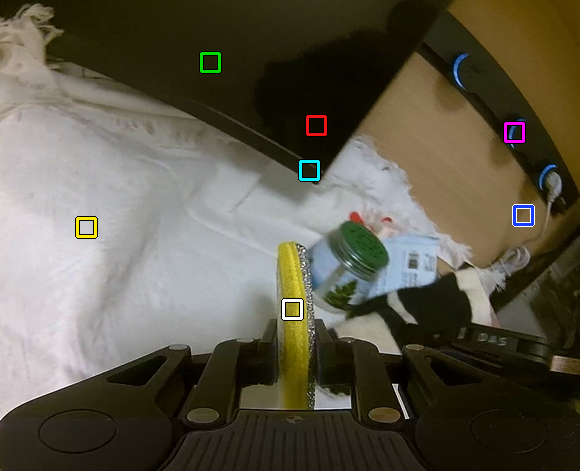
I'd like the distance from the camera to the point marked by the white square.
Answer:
114 mm.
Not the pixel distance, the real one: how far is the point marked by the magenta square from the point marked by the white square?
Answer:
505 mm.
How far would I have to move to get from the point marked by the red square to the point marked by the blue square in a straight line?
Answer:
506 mm.
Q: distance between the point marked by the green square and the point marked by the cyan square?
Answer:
155 mm.
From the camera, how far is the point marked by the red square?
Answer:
302 mm.
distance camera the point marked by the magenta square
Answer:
391 mm.
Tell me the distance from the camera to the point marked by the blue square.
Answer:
508 mm.
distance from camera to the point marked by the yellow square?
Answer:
186 mm.
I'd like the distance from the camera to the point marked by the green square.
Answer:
263 mm.
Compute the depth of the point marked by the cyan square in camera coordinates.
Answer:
325 mm.
